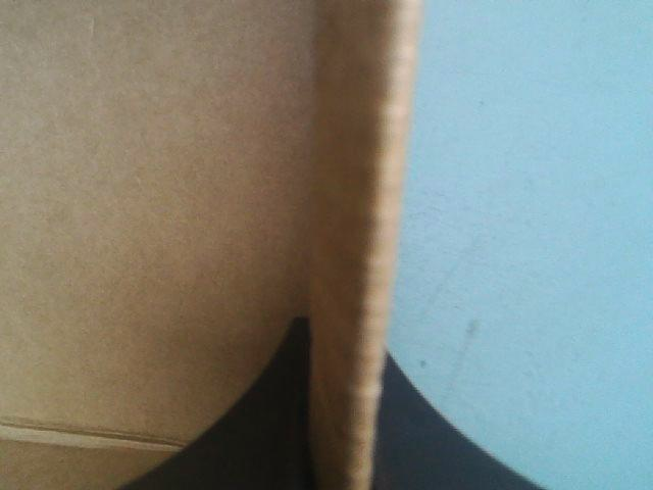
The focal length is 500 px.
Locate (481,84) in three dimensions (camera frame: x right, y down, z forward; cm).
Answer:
(10.1, -8.9, 32.8)

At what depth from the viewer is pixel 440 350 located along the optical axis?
317 millimetres

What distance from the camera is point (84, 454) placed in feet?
0.561

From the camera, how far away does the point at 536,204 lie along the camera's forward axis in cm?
32.5

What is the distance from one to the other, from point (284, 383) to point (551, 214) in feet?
0.931

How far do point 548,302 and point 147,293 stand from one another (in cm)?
25.5

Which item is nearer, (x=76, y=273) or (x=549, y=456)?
(x=76, y=273)

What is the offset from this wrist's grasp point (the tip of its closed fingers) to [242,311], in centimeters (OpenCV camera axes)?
(-2.8, -0.3, 4.1)

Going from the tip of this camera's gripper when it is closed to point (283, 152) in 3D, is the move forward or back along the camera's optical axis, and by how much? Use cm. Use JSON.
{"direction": "forward", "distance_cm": 3.1}

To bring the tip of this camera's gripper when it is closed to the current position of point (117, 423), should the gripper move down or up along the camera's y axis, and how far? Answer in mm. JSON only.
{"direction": "down", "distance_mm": 37}

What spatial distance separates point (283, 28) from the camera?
0.146 metres

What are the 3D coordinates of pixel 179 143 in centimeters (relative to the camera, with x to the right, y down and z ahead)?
(-4.4, -2.4, 15.4)

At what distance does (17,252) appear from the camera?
0.162 meters

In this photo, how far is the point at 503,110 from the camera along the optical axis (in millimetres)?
328

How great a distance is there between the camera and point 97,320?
167 millimetres

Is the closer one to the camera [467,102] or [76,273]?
[76,273]

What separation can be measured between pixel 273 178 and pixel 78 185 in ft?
0.201

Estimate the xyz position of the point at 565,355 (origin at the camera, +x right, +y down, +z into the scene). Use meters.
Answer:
(0.151, 0.085, 0.320)

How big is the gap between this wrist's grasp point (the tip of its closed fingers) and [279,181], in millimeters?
58

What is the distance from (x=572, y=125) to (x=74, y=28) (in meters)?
0.295

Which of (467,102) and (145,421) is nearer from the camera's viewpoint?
(145,421)

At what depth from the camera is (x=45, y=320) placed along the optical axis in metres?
0.167

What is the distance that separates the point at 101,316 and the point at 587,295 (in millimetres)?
287

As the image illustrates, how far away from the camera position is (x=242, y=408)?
0.080 metres

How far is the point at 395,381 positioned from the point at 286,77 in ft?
0.314
